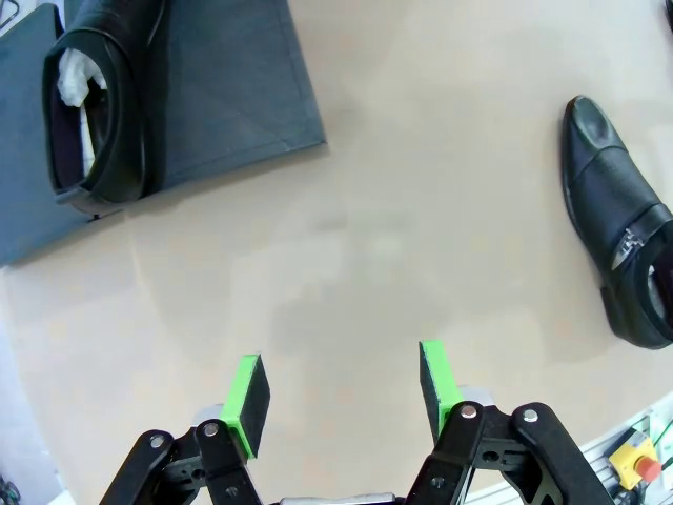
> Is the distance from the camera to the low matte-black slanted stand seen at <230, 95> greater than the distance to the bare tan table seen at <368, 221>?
no
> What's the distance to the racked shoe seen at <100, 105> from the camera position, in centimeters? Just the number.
25.2
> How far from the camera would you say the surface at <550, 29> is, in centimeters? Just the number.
34.9
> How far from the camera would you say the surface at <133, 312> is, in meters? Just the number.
0.360
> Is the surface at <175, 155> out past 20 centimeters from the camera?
yes
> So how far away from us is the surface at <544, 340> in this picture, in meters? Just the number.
0.350
